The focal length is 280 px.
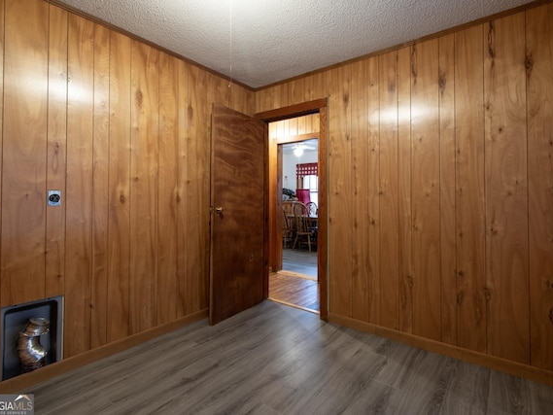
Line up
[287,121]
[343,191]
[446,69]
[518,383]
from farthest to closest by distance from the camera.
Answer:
[287,121]
[343,191]
[446,69]
[518,383]

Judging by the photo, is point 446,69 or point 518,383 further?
point 446,69

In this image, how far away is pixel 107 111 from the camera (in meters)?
2.10

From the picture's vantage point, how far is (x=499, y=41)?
1.91 m

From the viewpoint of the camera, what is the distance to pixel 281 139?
440cm

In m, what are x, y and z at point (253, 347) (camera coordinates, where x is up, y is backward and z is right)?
(-1.12, -2.23, -0.18)

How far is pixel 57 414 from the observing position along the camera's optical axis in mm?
1520

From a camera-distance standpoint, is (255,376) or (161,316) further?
(161,316)

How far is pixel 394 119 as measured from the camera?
2.34 m

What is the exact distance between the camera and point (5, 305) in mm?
1680

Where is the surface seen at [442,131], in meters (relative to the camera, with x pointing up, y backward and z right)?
(0.59, -2.13, 1.30)

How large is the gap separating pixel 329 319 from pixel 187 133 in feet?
7.43

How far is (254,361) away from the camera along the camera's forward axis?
203 cm

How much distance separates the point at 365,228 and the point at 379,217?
165mm

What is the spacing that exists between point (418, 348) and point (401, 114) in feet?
6.32

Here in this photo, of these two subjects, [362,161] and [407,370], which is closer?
[407,370]

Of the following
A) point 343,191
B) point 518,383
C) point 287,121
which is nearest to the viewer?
point 518,383

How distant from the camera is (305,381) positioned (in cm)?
180

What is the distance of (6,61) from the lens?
169cm

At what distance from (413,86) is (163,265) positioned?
261cm

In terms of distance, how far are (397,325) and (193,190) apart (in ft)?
7.23

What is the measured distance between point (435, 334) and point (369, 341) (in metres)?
0.51

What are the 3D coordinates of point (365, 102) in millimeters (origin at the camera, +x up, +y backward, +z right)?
(957, -2498, 818)
